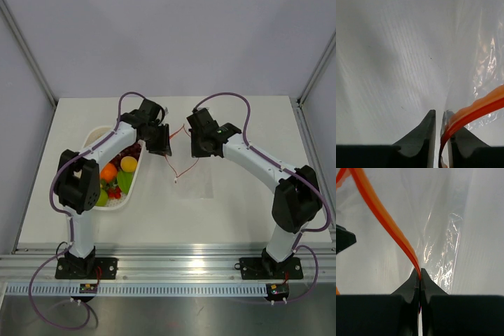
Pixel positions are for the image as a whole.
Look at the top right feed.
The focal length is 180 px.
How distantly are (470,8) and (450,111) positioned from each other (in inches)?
5.82

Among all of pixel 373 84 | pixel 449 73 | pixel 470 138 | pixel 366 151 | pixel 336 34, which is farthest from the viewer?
pixel 449 73

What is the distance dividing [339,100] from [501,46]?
22.9cm

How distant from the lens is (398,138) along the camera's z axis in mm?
263

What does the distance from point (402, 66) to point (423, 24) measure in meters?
0.06

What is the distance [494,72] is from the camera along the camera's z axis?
0.897ft

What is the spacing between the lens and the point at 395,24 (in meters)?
0.21

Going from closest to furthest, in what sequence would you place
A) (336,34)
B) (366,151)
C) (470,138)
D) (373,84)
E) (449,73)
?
1. (366,151)
2. (470,138)
3. (336,34)
4. (373,84)
5. (449,73)

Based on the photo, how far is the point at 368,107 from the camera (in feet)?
0.77

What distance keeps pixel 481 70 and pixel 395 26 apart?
140 mm

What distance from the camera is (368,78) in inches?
8.69

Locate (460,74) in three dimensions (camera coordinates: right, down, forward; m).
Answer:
(0.059, -0.013, 0.256)

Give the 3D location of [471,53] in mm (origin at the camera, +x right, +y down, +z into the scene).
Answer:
(73, -43, 249)

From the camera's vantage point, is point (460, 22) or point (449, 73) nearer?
point (460, 22)

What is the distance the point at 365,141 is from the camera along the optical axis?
0.819ft

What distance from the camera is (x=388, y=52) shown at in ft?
0.71

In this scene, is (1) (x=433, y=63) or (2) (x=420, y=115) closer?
(1) (x=433, y=63)

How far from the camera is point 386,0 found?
19.7 cm

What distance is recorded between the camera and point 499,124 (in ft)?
1.04

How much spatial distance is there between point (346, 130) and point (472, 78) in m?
0.19

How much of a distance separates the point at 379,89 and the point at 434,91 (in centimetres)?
7.4

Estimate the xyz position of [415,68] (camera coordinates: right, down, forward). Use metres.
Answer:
(-0.005, -0.019, 0.233)

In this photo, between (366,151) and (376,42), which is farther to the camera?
(376,42)
